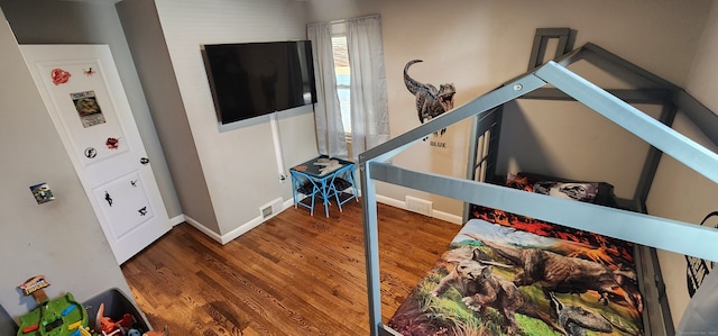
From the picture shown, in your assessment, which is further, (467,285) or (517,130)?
(517,130)

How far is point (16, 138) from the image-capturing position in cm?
143

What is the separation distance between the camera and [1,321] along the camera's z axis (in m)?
1.44

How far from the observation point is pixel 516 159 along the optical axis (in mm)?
2535

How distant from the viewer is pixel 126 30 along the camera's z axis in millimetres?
2594

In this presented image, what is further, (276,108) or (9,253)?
(276,108)

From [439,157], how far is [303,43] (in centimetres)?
193

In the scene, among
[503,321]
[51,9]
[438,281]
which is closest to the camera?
[503,321]

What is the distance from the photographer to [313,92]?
11.3 feet

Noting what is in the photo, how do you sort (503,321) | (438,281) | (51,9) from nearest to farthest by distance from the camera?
(503,321)
(438,281)
(51,9)

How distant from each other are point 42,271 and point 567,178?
352 cm

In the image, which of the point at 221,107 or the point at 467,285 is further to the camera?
the point at 221,107

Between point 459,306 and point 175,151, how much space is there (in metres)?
2.88

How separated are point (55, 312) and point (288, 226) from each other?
190 cm

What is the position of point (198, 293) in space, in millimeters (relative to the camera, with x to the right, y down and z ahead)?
(-1310, 1022, 2363)

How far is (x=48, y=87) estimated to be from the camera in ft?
7.23

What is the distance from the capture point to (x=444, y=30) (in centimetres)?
252

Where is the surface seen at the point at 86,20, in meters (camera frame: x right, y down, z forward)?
(-2.24, -1.21, 2.39)

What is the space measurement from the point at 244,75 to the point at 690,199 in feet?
10.2

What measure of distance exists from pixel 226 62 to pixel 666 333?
10.5 feet

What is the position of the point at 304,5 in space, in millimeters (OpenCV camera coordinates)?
(-609, -1822, 3254)

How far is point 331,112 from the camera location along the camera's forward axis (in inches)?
136

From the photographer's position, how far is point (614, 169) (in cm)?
214
